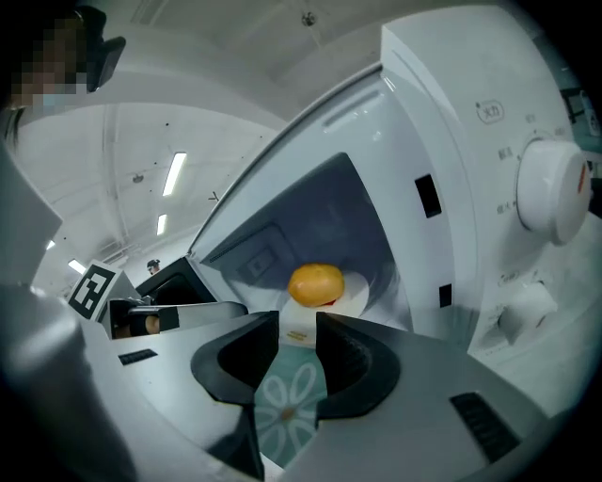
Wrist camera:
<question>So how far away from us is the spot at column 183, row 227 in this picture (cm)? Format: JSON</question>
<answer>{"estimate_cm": 405.5}</answer>
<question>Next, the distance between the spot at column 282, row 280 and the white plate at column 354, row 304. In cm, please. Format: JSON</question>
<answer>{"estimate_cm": 23.4}</answer>
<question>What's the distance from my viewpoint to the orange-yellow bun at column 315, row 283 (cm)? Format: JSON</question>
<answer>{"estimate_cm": 18.1}</answer>
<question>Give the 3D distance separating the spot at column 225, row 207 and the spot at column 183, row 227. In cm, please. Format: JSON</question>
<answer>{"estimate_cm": 554.0}</answer>
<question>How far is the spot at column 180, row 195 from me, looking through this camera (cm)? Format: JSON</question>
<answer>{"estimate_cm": 313.4}</answer>
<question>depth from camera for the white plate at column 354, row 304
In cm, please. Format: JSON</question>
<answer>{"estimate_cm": 17.8}</answer>
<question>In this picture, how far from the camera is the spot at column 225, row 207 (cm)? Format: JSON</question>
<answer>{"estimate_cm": 12.7}</answer>
